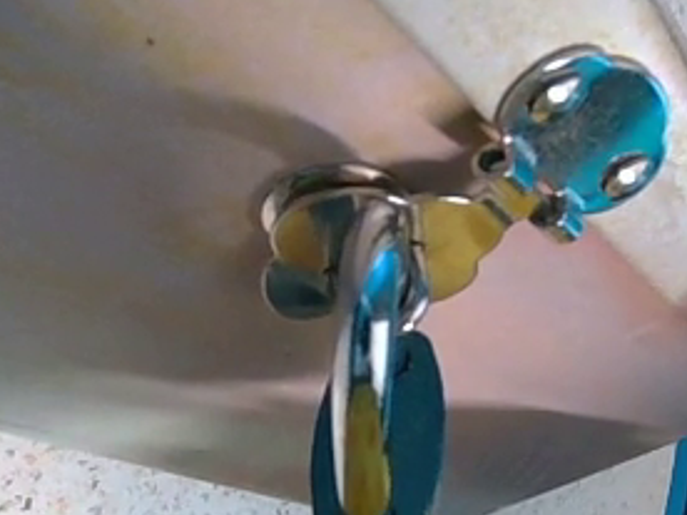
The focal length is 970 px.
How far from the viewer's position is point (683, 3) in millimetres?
527

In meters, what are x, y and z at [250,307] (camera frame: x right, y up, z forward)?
(-0.009, -0.005, 0.097)

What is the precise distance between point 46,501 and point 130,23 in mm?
203

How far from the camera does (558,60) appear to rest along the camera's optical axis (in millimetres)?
69

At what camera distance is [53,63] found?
0.216 ft

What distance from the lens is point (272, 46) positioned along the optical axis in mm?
66

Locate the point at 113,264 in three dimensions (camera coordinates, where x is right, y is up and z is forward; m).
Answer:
(-0.021, -0.001, 0.088)

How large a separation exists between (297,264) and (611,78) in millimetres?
29

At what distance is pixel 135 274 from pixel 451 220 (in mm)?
30

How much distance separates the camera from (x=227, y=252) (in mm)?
87

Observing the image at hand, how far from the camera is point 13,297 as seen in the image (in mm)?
92

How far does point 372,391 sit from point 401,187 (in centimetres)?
1.8

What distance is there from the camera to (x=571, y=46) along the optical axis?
69mm

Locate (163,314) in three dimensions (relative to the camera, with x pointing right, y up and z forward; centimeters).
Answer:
(-1.8, -0.6, 9.7)

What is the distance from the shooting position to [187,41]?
0.065 m

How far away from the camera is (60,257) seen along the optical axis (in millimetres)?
86
